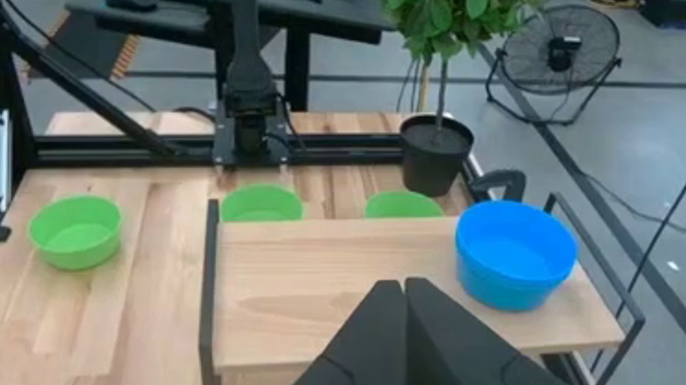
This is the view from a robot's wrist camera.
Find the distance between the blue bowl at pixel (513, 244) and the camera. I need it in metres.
0.646 m.

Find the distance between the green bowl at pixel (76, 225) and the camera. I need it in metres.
0.833 m.

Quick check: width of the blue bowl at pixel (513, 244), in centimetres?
Approximately 11.7 cm.

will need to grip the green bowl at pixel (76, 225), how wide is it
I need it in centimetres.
11.1 cm or so.

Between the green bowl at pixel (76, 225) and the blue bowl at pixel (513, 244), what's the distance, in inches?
~23.2 in

